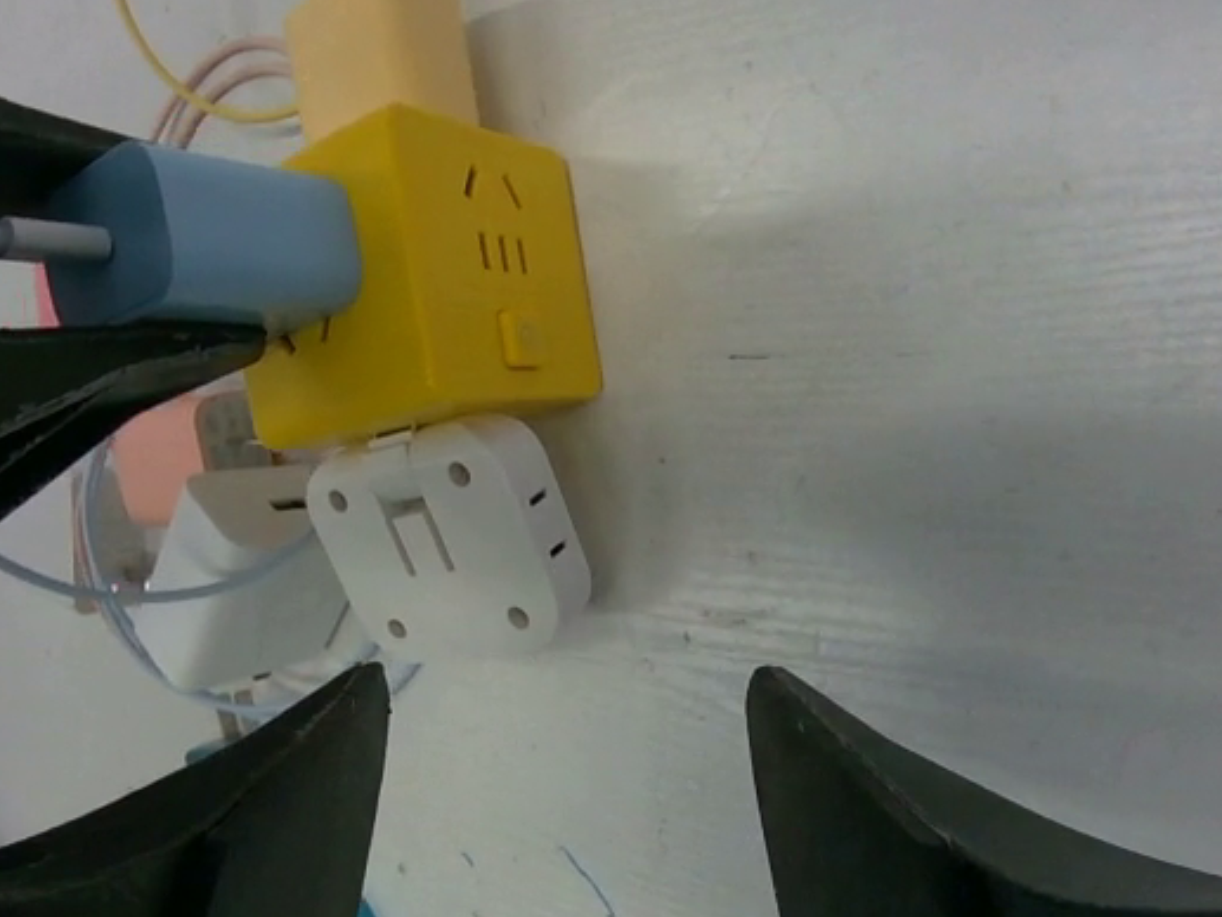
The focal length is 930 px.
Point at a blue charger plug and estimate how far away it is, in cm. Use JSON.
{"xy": [221, 242], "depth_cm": 15.7}
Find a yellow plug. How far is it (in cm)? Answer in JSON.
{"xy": [362, 53], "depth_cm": 20.5}
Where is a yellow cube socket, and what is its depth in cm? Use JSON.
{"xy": [469, 320], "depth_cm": 19.0}
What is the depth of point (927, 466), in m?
0.183
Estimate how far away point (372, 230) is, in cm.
18.1
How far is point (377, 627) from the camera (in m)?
0.236
